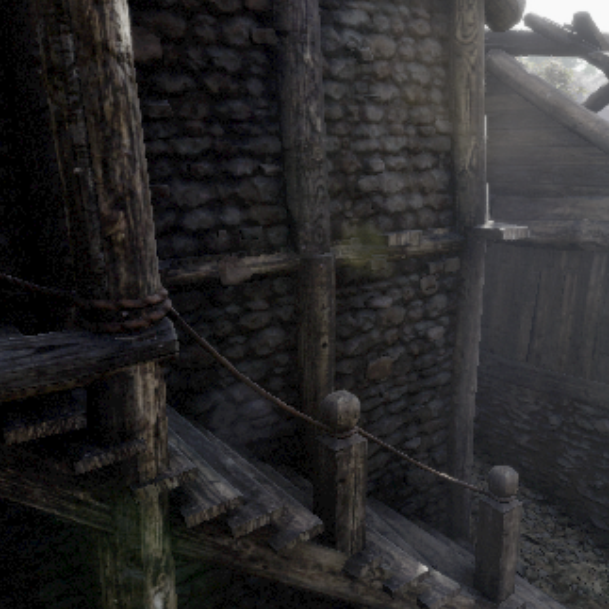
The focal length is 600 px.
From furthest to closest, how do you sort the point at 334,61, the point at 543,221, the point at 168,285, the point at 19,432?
the point at 543,221 → the point at 334,61 → the point at 168,285 → the point at 19,432

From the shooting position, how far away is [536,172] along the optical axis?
10412mm

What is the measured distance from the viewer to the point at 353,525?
14.3 ft

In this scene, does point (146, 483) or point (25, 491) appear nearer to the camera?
point (25, 491)

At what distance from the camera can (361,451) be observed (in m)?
4.29

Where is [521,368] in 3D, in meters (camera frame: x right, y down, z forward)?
(3.85, 1.15, 10.63)

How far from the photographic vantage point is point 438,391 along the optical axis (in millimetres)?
7990

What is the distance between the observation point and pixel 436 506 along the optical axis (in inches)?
332

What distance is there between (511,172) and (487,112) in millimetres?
1223

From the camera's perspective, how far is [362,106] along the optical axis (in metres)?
6.48

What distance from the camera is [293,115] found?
19.4ft

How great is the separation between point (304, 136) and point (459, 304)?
317 cm

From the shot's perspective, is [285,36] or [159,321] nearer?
[159,321]

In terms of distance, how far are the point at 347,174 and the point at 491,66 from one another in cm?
569

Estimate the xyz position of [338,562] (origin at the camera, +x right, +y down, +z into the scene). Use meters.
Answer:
(0.25, 1.88, 4.33)

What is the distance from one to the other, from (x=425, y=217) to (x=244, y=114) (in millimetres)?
2617

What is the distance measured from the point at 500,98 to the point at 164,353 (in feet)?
31.1

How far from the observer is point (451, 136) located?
728cm

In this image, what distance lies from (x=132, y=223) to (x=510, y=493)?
4202 mm

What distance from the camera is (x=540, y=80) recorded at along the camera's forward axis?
10.1 meters

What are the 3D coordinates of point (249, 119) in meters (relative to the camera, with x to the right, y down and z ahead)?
(-0.52, -1.75, 5.80)

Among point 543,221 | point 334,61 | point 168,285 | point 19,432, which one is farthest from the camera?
point 543,221

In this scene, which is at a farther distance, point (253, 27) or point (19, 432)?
point (253, 27)
